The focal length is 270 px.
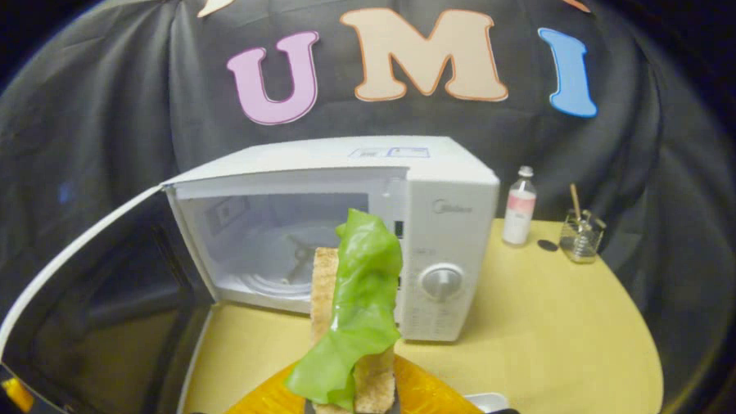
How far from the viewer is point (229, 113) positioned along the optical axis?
0.649m

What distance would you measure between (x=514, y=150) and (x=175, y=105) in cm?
101.8

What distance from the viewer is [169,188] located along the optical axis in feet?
0.895

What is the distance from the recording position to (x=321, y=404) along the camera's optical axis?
0.072 meters

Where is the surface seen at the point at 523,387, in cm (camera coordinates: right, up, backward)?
(20.7, -24.1, -21.0)

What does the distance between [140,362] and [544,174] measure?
2.959 ft

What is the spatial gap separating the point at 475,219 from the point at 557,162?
55.2 cm

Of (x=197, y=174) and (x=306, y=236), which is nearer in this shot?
(x=197, y=174)

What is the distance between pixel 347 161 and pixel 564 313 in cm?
43.9

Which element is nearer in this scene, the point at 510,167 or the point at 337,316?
the point at 337,316

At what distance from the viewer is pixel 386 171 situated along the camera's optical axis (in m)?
0.245

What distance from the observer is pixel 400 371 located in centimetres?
10.1

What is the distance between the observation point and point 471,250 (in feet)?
0.784

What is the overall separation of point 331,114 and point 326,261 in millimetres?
581

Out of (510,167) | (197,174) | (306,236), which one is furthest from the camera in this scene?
(510,167)

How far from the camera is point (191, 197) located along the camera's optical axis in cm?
28.0

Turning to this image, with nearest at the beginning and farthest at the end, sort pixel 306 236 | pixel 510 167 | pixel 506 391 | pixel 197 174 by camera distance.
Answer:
pixel 506 391 → pixel 197 174 → pixel 306 236 → pixel 510 167

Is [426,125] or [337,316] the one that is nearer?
[337,316]

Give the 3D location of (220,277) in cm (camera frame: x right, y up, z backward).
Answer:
(-23.7, -12.3, -36.0)

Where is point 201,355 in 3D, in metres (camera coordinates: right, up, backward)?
(-0.241, -0.235, -0.264)

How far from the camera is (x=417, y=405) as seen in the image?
0.072 m

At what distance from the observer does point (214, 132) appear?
681 mm

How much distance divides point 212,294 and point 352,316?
1.229 feet
